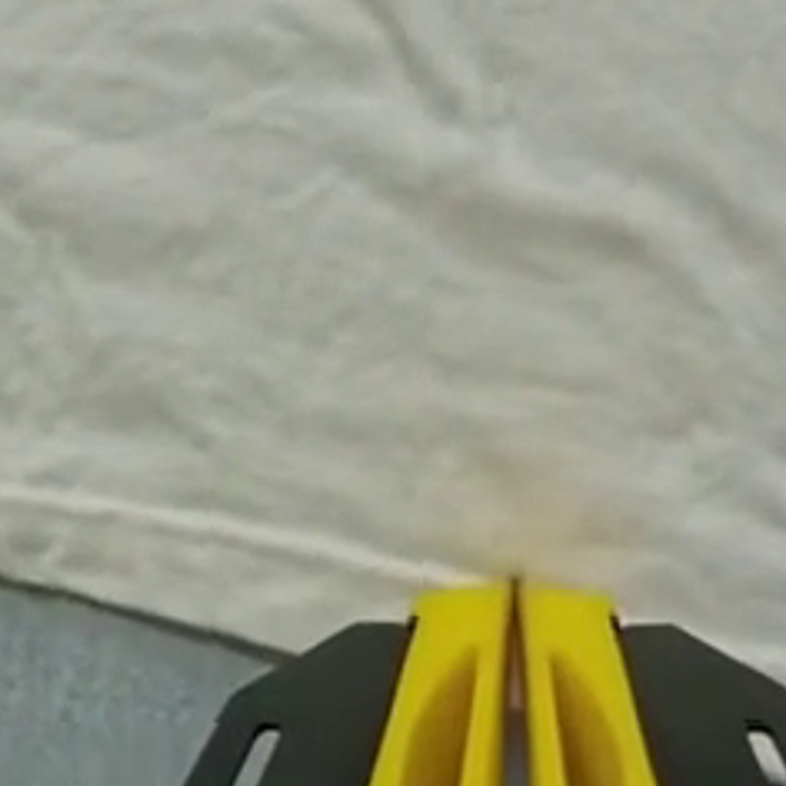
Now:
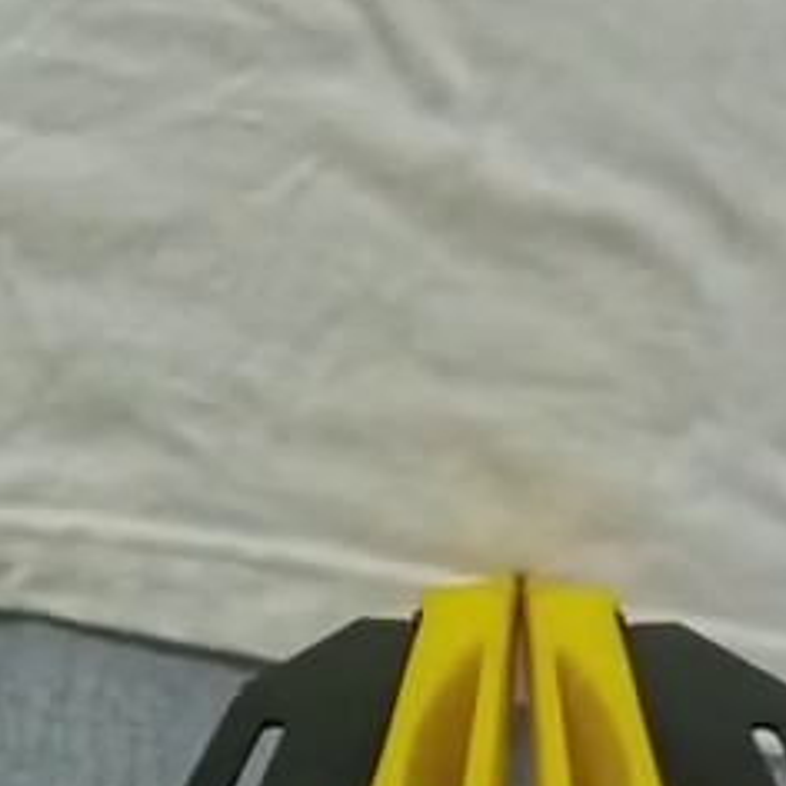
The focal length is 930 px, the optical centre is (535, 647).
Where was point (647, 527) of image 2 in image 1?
[644, 532]
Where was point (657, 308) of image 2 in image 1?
[660, 311]
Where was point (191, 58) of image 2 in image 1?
[229, 73]
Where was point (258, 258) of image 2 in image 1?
[282, 261]
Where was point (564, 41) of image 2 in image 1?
[575, 51]
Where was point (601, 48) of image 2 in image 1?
[610, 56]
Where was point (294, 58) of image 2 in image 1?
[322, 72]
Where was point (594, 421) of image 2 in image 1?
[594, 423]
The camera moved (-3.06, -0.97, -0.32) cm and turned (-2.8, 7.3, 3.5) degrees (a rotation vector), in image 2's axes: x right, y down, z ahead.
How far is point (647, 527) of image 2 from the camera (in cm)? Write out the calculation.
Match in image 1: (644, 532)
Lens distortion: small
With the camera's turn undone = (644, 532) rotated by (2.8, -7.3, -3.5) degrees = (517, 484)
Disparity in x = 517 − 647 = -130 px
Pixels from centre = 517 − 535 = -18 px
Depth = (focal length × move right − pixels from centre × move ahead) / disparity = (930 × (-3.06) − (-18) × (-0.32)) / (-130) = (-2845.8 − 5.76) / (-130) = -2851.56 / (-130) = 21.9 cm
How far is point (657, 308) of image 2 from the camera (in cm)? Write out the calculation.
Match in image 1: (660, 311)
Lens distortion: too large to triangulate
Estimated depth ≈ 20.7 cm
